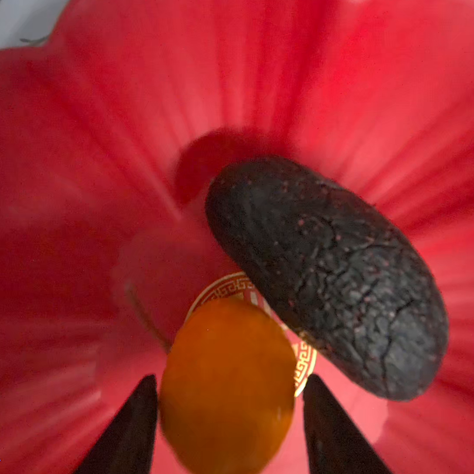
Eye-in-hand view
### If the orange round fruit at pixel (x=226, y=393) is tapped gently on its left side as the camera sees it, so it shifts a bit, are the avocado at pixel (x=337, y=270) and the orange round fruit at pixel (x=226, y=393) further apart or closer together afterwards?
Closer together.

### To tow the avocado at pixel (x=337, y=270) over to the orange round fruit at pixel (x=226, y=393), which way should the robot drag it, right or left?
Left.

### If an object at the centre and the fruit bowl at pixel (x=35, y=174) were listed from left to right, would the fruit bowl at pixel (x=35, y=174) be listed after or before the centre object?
Before.

